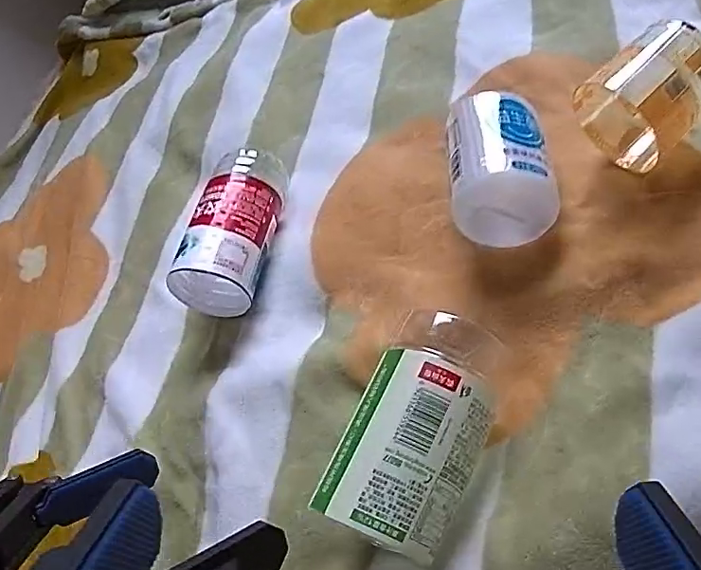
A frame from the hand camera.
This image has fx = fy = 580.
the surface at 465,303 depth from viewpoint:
33.5 cm
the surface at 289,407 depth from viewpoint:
35.8 cm
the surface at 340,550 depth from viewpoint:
27.9 cm
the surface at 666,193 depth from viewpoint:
29.7 cm
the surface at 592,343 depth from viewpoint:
27.7 cm
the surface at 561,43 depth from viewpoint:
40.9 cm
